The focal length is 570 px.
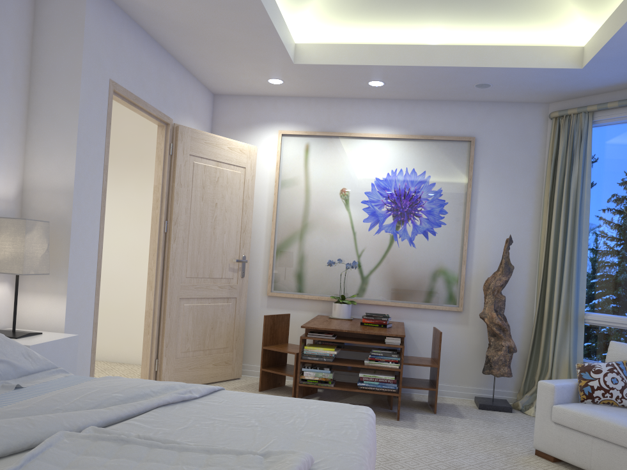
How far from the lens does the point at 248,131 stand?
5101 millimetres

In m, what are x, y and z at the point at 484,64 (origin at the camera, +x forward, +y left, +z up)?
(4.01, -1.19, 1.18)

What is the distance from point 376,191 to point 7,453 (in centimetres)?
382

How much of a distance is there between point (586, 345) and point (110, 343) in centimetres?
407

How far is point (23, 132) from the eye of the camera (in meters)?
3.08

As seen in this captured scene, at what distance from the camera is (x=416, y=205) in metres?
4.84

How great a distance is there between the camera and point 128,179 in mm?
5241

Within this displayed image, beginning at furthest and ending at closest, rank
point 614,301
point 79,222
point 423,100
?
1. point 423,100
2. point 614,301
3. point 79,222

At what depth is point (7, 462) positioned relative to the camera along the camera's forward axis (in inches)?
54.8

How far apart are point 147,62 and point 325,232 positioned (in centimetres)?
199

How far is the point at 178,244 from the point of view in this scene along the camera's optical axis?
4.28 m

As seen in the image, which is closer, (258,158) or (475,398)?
(475,398)

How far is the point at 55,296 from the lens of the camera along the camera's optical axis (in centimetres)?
303

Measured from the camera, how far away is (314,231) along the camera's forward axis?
16.3 feet

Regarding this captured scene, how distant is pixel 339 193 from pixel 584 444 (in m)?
2.72

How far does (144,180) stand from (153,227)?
1.17 m

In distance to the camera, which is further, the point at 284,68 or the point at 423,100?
the point at 423,100

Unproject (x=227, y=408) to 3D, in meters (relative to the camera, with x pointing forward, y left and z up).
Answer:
(2.03, 0.31, -0.63)

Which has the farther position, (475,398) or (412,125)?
(412,125)

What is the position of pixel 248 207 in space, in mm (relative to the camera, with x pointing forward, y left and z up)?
(4865, 554, 231)

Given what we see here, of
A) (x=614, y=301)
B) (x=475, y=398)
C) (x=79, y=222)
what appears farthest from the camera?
(x=475, y=398)

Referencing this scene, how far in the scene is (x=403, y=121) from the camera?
491cm

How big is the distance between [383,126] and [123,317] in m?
2.92
